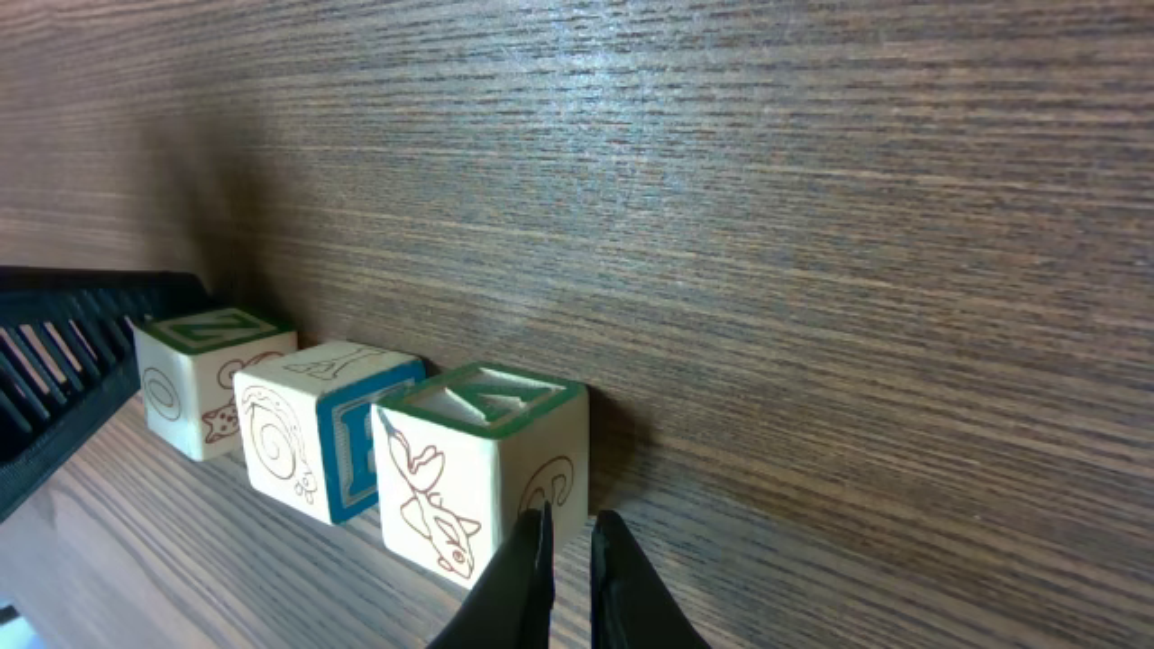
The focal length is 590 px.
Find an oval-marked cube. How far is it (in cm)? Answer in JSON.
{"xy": [482, 433], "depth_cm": 9.3}
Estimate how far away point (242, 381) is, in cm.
12.7
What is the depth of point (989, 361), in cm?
7.8
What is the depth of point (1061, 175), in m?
0.071
